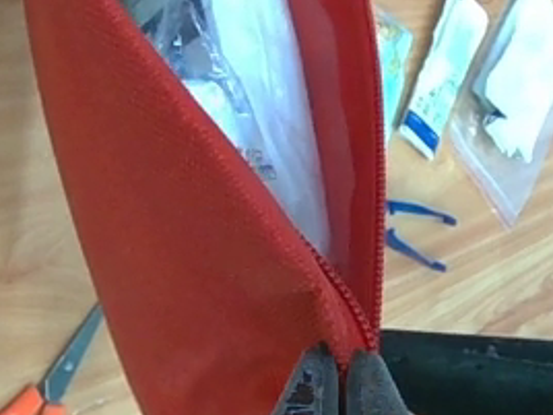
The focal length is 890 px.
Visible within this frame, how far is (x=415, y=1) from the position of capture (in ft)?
1.44

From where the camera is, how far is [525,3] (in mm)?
499

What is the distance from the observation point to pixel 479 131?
48.2cm

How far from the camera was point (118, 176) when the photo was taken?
6.81 inches

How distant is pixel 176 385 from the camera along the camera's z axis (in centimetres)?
18.1

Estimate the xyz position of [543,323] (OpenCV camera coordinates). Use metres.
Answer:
(0.168, 0.073, 0.546)

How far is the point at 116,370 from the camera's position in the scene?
12.99 inches

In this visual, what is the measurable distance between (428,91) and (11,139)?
218 millimetres

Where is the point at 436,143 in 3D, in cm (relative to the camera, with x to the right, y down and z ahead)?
(8.1, -3.2, 44.8)

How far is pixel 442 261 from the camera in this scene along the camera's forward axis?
0.47 meters

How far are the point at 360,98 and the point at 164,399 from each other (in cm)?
7.9

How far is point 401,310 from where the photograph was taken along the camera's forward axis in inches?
17.49

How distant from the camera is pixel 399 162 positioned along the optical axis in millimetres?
435

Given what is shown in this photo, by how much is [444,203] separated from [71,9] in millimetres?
325

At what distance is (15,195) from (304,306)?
6.93 inches

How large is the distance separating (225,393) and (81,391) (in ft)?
0.53

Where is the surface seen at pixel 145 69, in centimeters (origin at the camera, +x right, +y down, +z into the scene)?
(-2.2, -2.4, 15.9)

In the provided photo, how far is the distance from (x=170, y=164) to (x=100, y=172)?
21 mm
